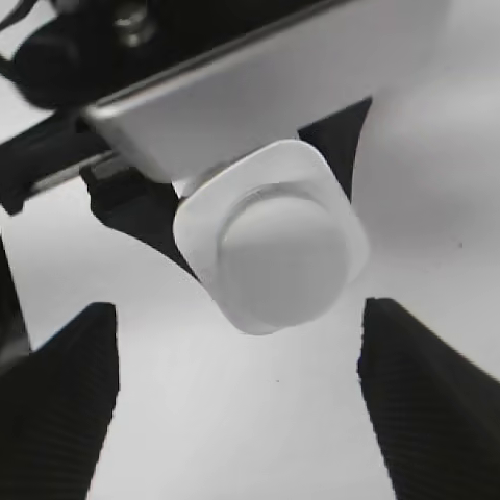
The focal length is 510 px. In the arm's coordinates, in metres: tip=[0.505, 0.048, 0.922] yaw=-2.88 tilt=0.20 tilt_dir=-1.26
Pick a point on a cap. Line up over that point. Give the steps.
Cap: at (282, 256)
Going straight down, the gripper lands at: (242, 290)
Gap right in the image ≈ 0.012 m
Gap up in the image ≈ 0.010 m
Image right, in the arm's axes = (cos(yaw), sin(yaw)) = (cos(-2.88), sin(-2.88)) = (-0.966, -0.259)
Image up, in the arm's axes = (-sin(yaw), cos(yaw)) = (0.259, -0.966)
Move = gap right × image right + gap up × image up = 0.012 × (-0.966, -0.259) + 0.010 × (0.259, -0.966) = (-0.009, -0.013) m
New position = tip + move = (0.505, 0.048) + (-0.009, -0.013) = (0.496, 0.035) m
Length of the move = √((-0.009)² + (-0.013)²) = 0.016 m
Lined up before the move (within 0.02 m)? 0.016 < 0.02, so yes
